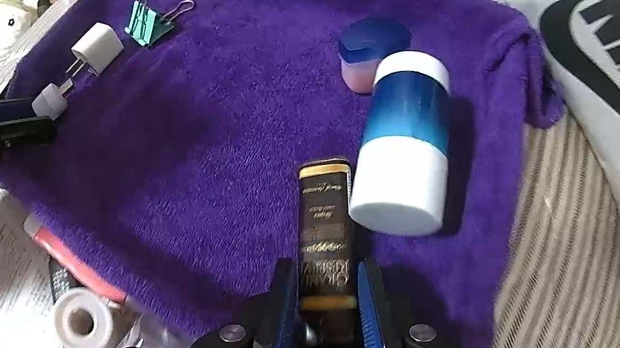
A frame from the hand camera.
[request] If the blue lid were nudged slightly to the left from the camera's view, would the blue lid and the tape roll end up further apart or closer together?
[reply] Closer together
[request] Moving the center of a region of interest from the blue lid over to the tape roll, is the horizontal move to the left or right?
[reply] Left
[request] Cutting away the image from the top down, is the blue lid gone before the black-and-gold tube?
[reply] Yes
